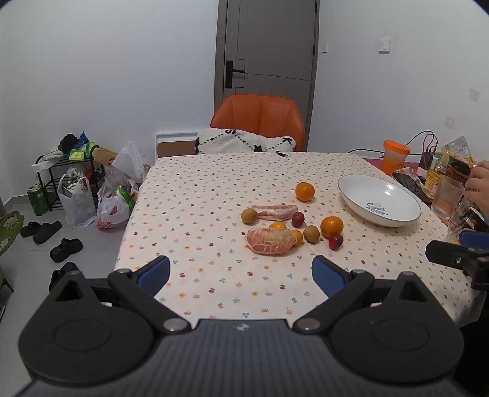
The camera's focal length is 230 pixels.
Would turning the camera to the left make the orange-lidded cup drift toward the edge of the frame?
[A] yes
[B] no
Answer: A
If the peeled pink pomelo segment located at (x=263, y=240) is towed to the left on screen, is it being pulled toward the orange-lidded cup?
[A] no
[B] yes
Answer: A
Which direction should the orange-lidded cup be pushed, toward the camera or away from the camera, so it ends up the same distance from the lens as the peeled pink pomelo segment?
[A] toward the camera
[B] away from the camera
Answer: A
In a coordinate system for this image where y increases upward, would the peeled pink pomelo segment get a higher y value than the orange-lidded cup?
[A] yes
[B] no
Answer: B
